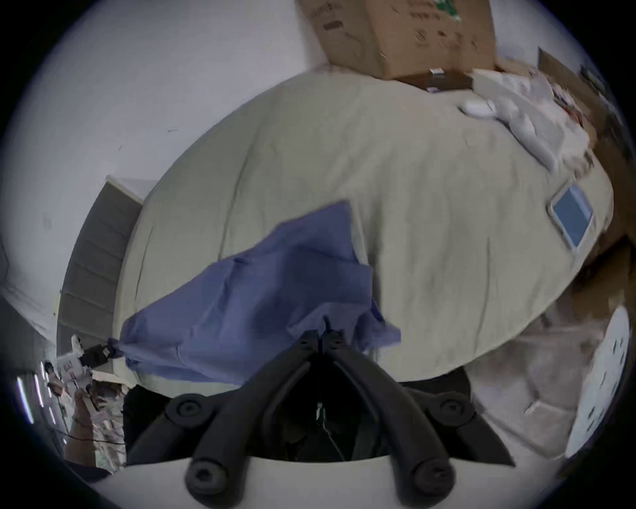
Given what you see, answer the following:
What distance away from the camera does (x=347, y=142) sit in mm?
282

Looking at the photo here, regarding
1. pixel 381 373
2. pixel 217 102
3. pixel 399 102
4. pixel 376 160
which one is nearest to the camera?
pixel 381 373

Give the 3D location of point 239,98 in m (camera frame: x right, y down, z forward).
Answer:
(-0.421, -0.838, 0.722)

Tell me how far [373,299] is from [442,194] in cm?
15.4

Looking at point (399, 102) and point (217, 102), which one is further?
point (217, 102)

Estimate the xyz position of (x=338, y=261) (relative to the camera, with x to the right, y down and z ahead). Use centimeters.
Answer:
(2.1, 0.7, 19.3)

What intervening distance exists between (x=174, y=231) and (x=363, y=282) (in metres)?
0.501

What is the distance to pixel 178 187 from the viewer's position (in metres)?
0.553

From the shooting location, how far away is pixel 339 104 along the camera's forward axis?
0.355m

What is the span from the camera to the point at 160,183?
2.681 ft

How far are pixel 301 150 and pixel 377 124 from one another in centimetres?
15.0

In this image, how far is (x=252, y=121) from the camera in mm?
506

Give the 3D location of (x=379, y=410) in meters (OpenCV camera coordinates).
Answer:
(0.020, 0.049, 0.044)

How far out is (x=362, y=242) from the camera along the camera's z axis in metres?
0.204

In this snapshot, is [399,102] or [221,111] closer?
[399,102]

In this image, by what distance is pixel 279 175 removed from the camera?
1.005ft

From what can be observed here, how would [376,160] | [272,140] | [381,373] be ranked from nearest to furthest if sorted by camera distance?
[381,373] < [376,160] < [272,140]

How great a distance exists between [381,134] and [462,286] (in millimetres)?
266

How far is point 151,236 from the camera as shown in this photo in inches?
20.02

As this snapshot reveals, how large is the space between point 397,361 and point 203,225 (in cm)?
40.3

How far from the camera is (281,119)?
0.422m

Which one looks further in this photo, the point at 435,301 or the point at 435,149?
the point at 435,149

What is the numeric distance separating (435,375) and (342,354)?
0.130m
